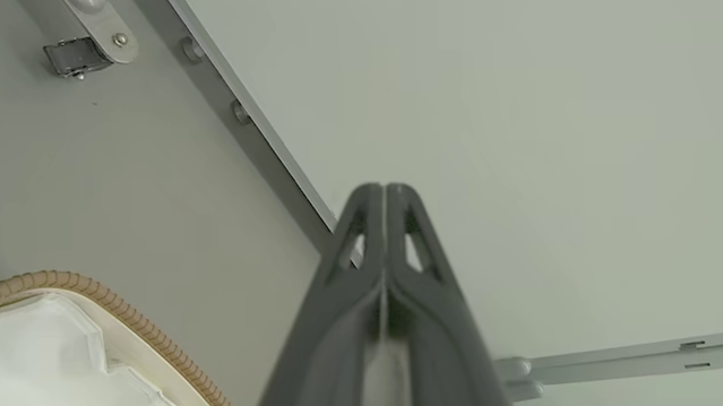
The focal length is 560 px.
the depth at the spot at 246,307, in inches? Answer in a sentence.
By my estimate, the spot at 246,307 is 28.0 inches from the camera.

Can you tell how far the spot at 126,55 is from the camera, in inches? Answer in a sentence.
Seen from the camera, the spot at 126,55 lies at a depth of 21.5 inches.

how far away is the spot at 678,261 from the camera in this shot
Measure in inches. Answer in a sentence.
The spot at 678,261 lies at roughly 27.9 inches from the camera.

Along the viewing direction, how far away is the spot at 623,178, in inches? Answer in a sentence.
The depth at the spot at 623,178 is 25.5 inches.

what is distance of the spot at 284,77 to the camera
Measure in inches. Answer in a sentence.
The spot at 284,77 has a depth from the camera of 26.1 inches.

